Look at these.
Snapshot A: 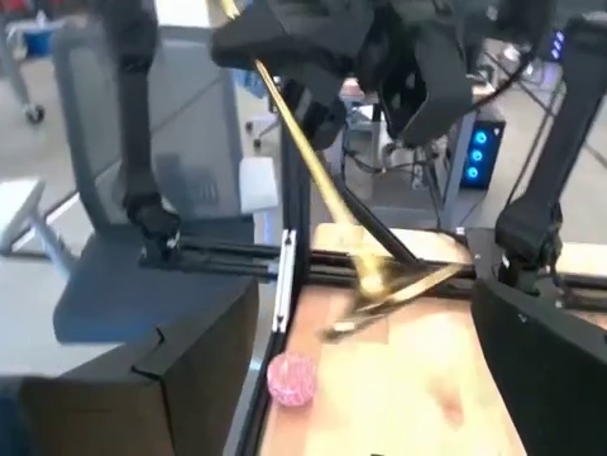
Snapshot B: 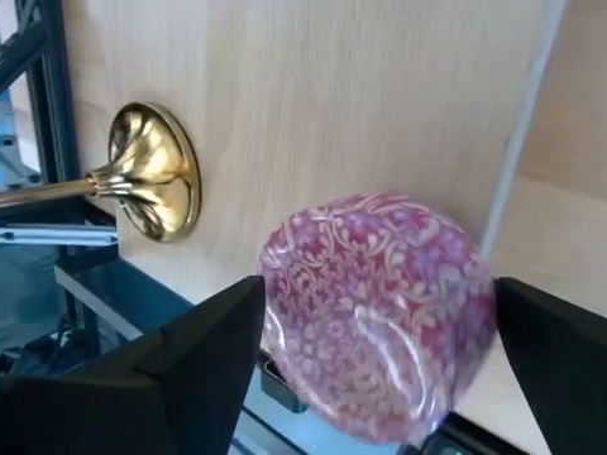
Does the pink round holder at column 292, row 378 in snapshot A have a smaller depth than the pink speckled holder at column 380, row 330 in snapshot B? no
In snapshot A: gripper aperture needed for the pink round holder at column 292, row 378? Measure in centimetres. 6 centimetres
